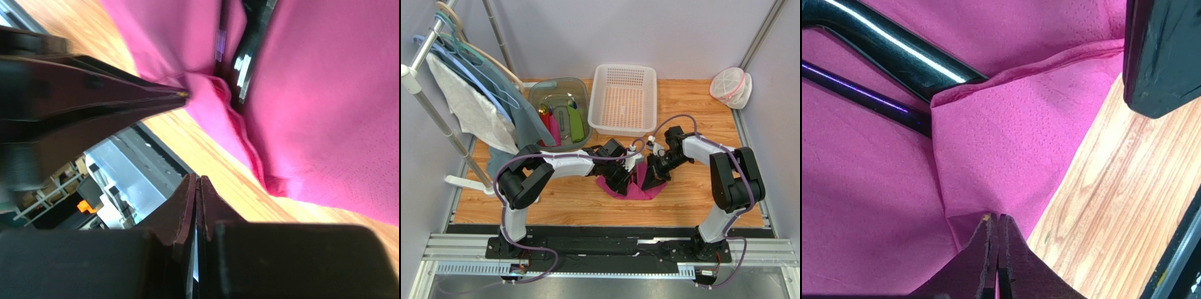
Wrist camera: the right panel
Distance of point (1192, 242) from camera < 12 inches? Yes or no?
yes
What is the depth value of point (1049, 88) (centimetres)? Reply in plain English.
The range from the camera to point (1049, 88) is 14.5 centimetres.
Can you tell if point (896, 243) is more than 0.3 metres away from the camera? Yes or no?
no
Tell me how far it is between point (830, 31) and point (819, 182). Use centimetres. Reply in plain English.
Measured in 3D, the distance from point (830, 31) to point (819, 182) is 4.5 centimetres.
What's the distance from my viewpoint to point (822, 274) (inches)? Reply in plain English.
From where the picture was taken, point (822, 274) is about 5.0 inches away.
